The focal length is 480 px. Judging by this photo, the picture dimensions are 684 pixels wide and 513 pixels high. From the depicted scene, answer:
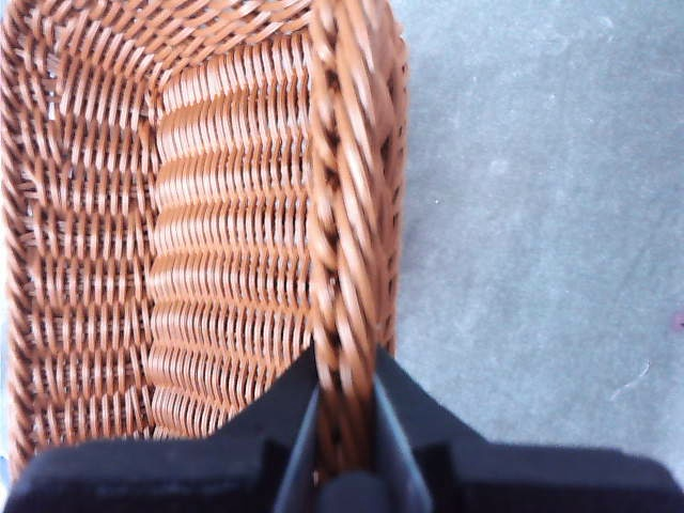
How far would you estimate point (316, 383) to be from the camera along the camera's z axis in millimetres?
104

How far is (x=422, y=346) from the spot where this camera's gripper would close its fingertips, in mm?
155

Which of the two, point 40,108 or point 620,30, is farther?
point 620,30

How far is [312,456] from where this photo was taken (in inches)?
3.88

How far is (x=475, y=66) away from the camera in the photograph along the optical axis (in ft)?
1.034

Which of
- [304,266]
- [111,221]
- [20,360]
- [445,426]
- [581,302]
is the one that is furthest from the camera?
[581,302]

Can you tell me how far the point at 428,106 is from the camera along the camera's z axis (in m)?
0.324

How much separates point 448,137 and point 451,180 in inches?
1.20

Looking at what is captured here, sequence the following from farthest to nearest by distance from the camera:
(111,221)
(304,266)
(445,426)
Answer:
(111,221) > (304,266) > (445,426)

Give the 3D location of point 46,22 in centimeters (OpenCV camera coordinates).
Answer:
(-12.6, -9.7, 20.0)

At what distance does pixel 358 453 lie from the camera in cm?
9.5

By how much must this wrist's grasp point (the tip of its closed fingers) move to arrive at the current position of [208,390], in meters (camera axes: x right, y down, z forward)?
(-0.057, 0.029, 0.060)

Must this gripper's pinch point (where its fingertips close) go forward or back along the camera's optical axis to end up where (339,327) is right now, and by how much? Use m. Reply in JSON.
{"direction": "back", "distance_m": 0.039}

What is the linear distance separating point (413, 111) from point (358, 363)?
264 mm

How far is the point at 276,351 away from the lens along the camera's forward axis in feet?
0.557

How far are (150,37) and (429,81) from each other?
0.190 m

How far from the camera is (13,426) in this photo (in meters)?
0.185

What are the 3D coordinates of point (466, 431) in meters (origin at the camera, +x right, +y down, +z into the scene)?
(0.021, 0.031, 0.086)

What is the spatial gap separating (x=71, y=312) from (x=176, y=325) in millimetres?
44

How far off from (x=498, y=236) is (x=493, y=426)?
0.340 ft

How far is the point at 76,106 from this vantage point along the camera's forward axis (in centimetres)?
20.5

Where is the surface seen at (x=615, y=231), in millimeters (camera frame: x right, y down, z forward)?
(136, -12, 249)

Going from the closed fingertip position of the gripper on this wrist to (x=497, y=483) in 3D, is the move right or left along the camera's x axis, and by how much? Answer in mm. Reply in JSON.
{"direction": "right", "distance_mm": 17}

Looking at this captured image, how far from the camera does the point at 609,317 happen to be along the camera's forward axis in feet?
0.786

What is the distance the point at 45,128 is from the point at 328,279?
0.554 ft

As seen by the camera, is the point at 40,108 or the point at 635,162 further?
the point at 635,162

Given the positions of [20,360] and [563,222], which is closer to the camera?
[20,360]
